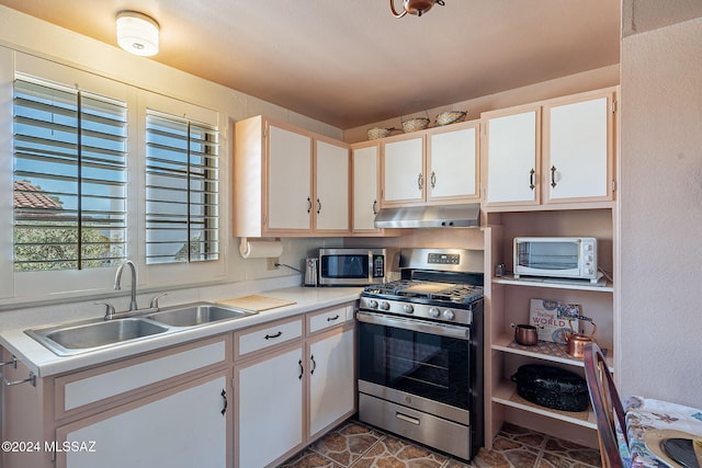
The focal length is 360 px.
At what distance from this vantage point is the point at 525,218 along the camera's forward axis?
99.1 inches

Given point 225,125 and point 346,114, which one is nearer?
point 225,125

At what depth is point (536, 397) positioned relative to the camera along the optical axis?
7.25ft

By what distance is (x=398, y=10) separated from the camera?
168cm

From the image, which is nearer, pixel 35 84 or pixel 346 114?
pixel 35 84

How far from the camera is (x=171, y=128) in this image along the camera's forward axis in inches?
87.0

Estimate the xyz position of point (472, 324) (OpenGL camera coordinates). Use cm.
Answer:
(71, -53, -214)

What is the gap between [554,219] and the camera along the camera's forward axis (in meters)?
2.41

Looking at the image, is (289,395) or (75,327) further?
(289,395)

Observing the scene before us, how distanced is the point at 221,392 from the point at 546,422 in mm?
2111

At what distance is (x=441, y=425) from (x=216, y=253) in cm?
179

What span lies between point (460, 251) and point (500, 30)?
57.8 inches

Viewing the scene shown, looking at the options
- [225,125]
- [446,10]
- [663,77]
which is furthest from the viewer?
[225,125]

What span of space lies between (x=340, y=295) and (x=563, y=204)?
1.48 meters

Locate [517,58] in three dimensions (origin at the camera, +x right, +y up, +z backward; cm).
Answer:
(98, 103, -215)

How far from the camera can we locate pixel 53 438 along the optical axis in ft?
4.08

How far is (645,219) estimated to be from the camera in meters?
1.38

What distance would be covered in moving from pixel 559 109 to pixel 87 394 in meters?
2.63

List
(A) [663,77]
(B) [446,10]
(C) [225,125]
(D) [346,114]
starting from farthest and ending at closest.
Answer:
1. (D) [346,114]
2. (C) [225,125]
3. (B) [446,10]
4. (A) [663,77]

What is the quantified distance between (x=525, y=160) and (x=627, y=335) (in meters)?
1.16

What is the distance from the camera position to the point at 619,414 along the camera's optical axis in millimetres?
1229

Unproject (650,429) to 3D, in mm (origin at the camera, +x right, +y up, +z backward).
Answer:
(879, -572, -1067)

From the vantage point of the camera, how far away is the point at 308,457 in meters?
2.17
